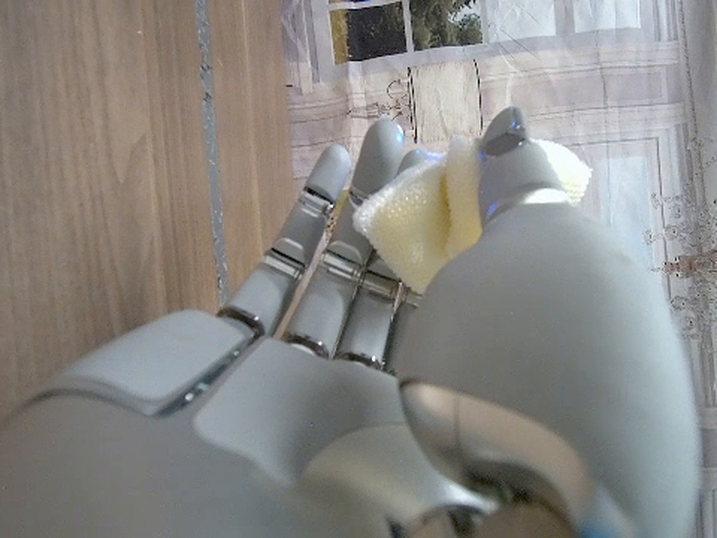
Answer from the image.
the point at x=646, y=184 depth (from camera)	48.7cm.
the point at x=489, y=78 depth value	49.8cm.
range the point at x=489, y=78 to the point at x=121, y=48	48.0cm.
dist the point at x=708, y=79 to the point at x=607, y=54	16.1cm.
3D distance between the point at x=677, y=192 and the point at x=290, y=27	64.5cm.
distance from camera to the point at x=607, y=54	48.5cm.
